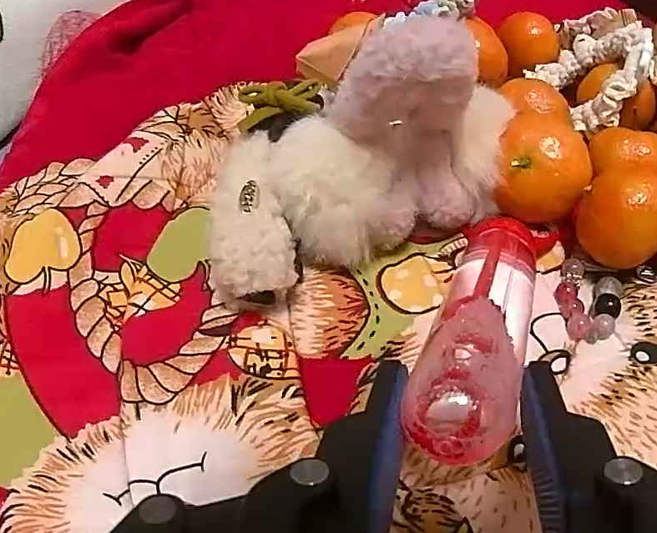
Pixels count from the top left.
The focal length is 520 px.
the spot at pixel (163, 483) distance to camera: 13.8 cm
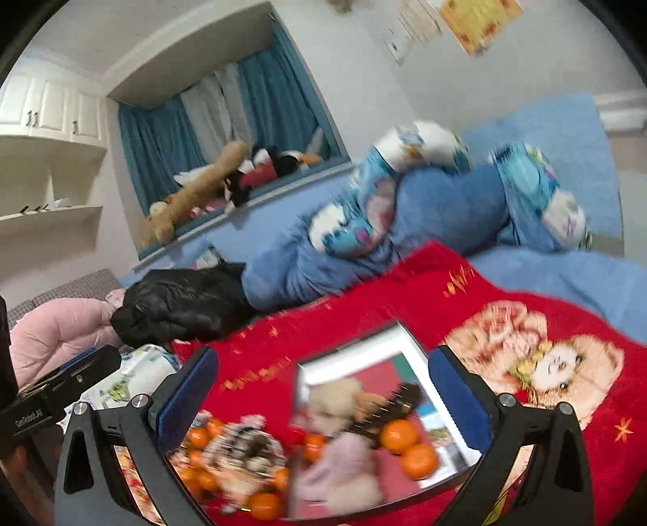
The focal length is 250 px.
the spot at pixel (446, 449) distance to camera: 19.3 cm
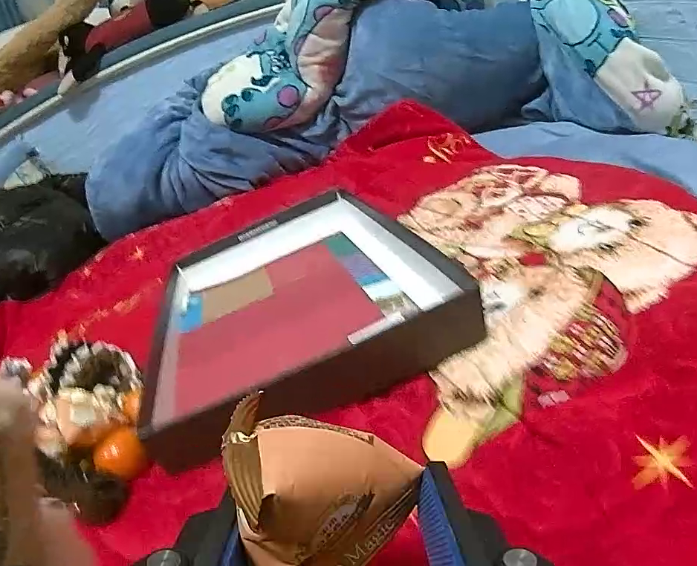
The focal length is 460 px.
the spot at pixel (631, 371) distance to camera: 20.6 cm
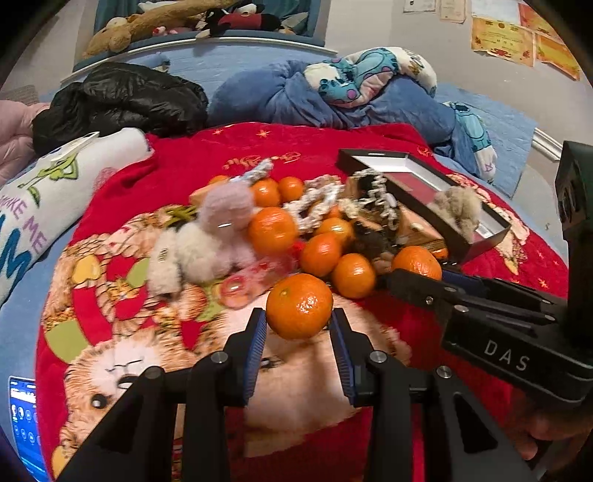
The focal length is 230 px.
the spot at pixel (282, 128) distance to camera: 57.9 cm
